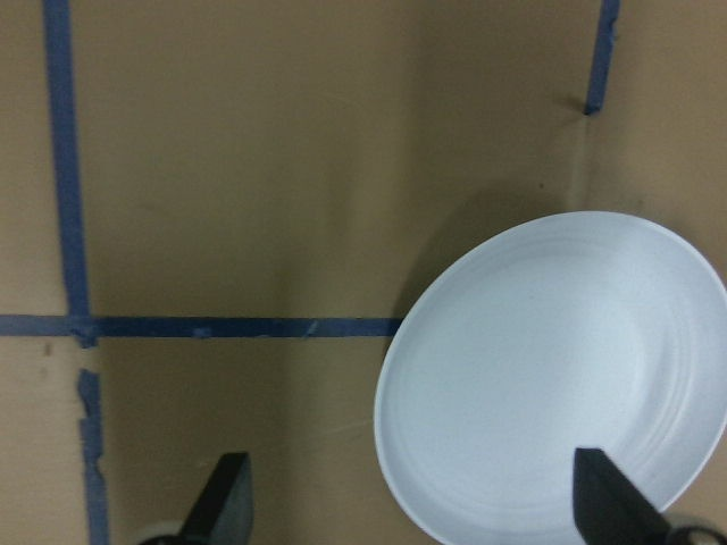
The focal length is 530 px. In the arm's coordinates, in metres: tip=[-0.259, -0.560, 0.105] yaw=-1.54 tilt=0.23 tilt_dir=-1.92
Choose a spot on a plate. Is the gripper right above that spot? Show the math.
Plate: pixel (574, 334)
Spot straight below the gripper: (345, 346)
Offset right in the picture ≈ 0.128 m
Offset up in the picture ≈ -0.004 m
Picture right, in the arm's axes = (cos(yaw), sin(yaw)) = (cos(-1.54), sin(-1.54)) = (0.031, -1.000)
Picture up, in the arm's axes = (-sin(yaw), cos(yaw)) = (1.000, 0.031)
Move = offset right × picture right + offset up × picture up = 0.128 × (0.031, -1.000) + (-0.004) × (1.000, 0.031) = (0.000, -0.128) m
New position = tip + move = (-0.259, -0.560) + (0.000, -0.128) = (-0.259, -0.688) m
Length of the move = √(0.000² + (-0.128)²) = 0.128 m
Lined up (within 0.02 m)? 0.128 ≥ 0.02, so no
